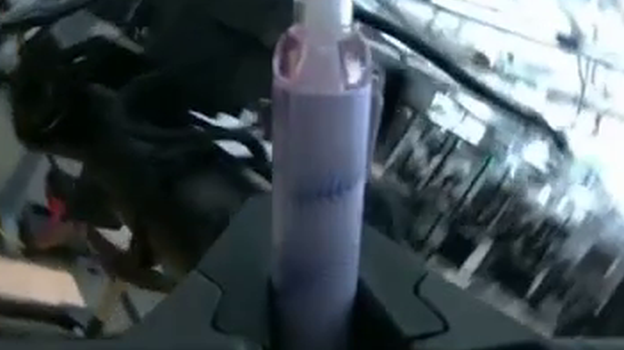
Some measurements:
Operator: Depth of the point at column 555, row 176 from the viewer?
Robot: 4.362 m.
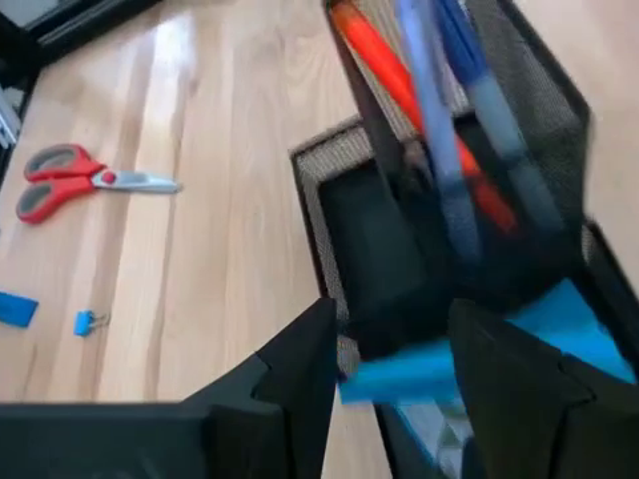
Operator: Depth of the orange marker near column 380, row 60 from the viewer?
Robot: 0.153 m.
